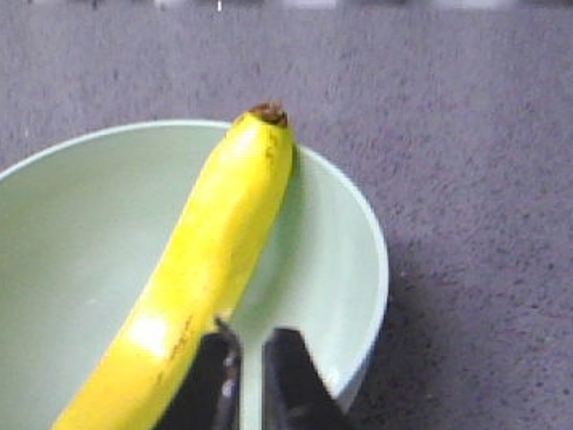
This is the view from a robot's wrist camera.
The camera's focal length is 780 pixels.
Give me the range from the camera to point 156,44. Answer in m. Return JSON. Answer: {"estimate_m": 0.633}
Now find how far point 44,307 is from point 162,427. Answer in m. Return JSON. Answer: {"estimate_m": 0.312}
Please verify whether the lens is less than 0.6 metres from point 377,294. Return JSON. Answer: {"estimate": true}
Checking: how far is point 162,427 from my camera right now, in m? Return JSON. Answer: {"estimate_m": 0.087}
what is distance of point 190,215 to the camera
Answer in m. Return JSON. Answer: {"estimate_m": 0.346}
whether point 2,127 is farther from the viewer than point 504,273
Return JSON. Answer: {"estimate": true}
Find the distance between point 44,307 and the camera. Answer in m. Return JSON. Answer: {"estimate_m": 0.380}
